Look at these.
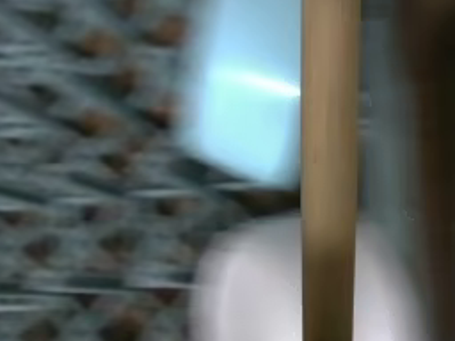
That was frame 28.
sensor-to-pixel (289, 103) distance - 229 mm
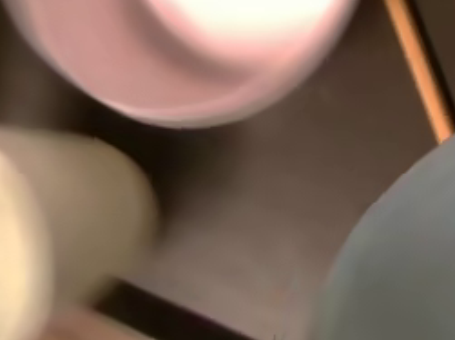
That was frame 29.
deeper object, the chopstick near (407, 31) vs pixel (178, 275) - pixel (178, 275)
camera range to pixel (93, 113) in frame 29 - 254 mm
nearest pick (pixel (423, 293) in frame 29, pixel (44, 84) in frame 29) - pixel (423, 293) in frame 29
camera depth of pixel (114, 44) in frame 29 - 210 mm
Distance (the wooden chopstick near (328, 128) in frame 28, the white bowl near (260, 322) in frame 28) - 164 mm
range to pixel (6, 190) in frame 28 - 397 mm
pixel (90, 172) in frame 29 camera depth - 211 mm
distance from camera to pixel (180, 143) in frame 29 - 241 mm
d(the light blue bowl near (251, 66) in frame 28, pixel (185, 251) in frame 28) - 146 mm
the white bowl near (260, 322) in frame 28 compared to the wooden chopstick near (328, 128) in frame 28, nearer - the wooden chopstick
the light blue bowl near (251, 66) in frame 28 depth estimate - 230 mm
